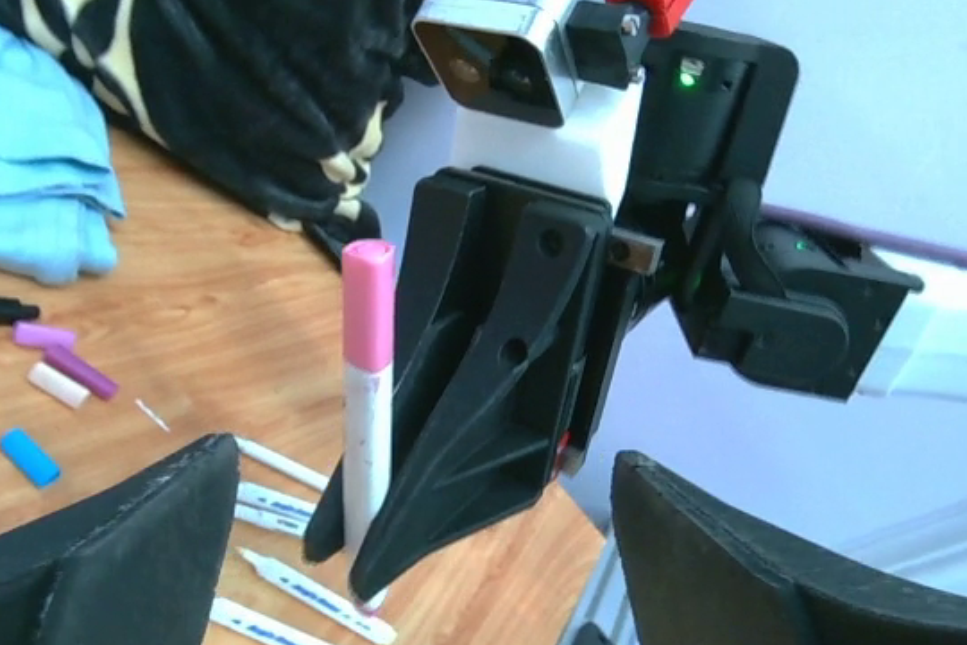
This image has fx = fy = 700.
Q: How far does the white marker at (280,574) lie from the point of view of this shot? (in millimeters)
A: 395 mm
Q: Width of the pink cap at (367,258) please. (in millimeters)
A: 12 mm
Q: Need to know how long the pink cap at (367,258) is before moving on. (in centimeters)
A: 3.1 cm
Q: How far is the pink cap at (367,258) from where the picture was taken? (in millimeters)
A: 157 mm
